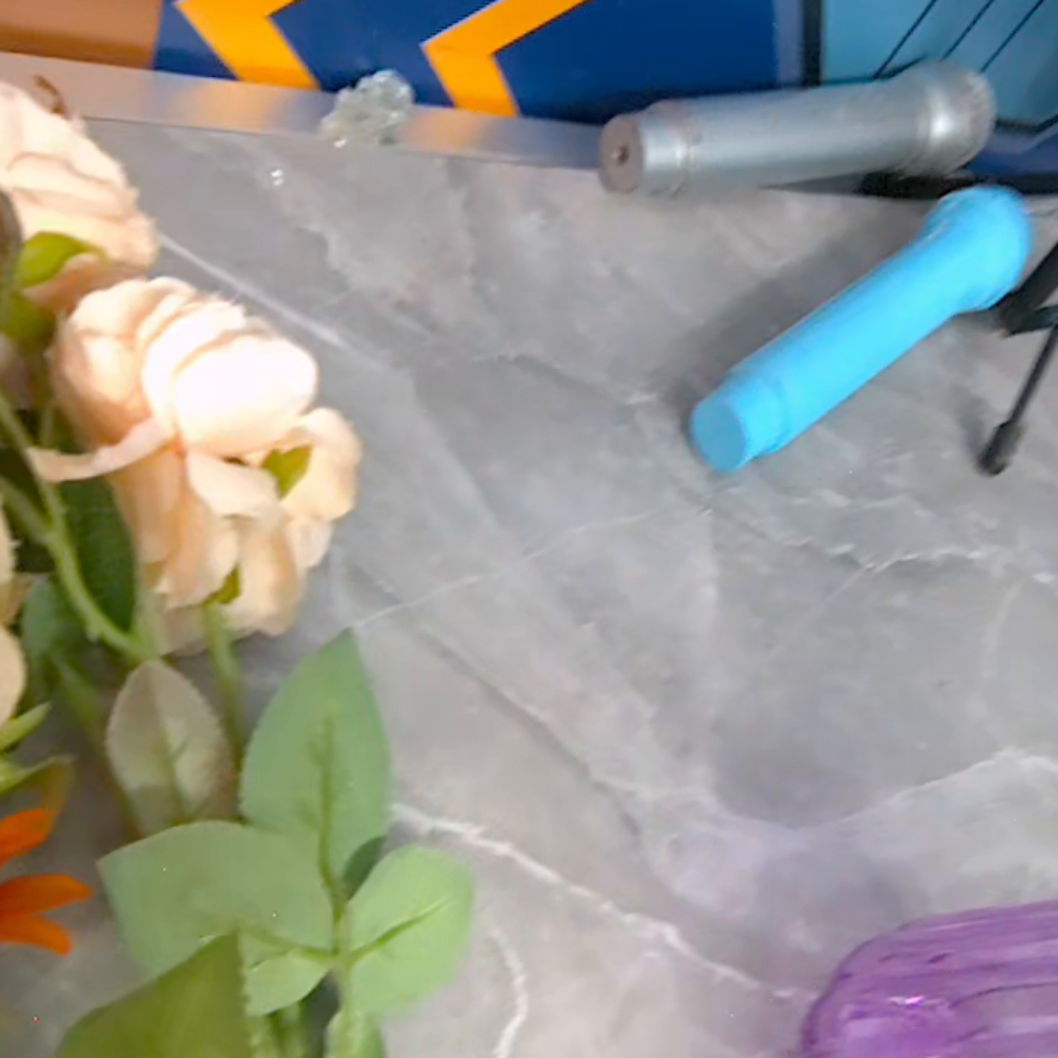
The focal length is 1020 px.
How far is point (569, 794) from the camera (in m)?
0.277
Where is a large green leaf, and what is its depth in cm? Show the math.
Pixel: (318, 767)
Edge pixels: (266, 709), (391, 792)
Apparent span = √((391 - 266)² + (792 - 709)²) = 150 px
Actual span ≈ 3.2 cm
Depth = focal length × actual span / apparent span = 1020 × 3.2 / 150 = 21.8 cm
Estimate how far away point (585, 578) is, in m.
0.309
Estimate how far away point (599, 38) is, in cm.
39.0
